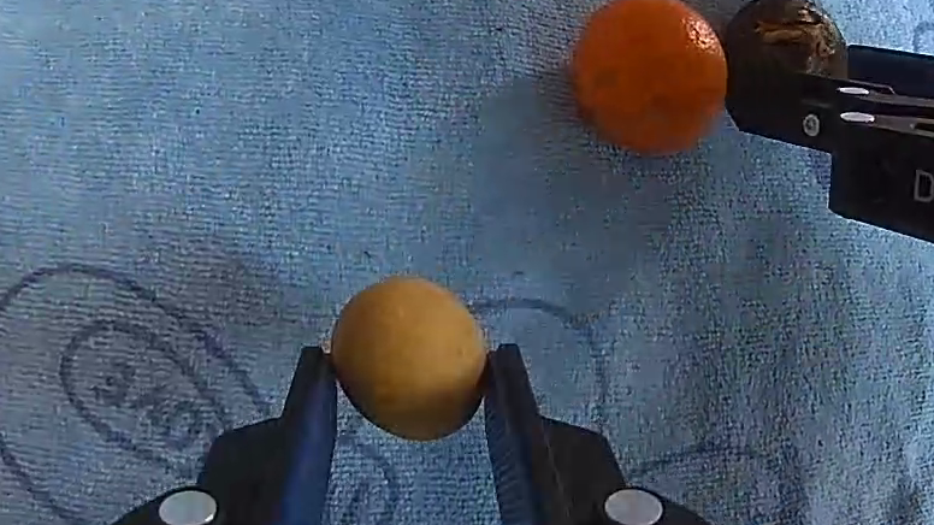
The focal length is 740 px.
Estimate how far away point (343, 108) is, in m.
0.181
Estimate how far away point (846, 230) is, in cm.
19.6
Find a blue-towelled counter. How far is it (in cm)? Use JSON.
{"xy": [55, 12], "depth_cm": 17.5}
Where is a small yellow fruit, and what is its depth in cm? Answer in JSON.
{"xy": [408, 372], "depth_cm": 10.9}
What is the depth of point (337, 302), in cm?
16.8
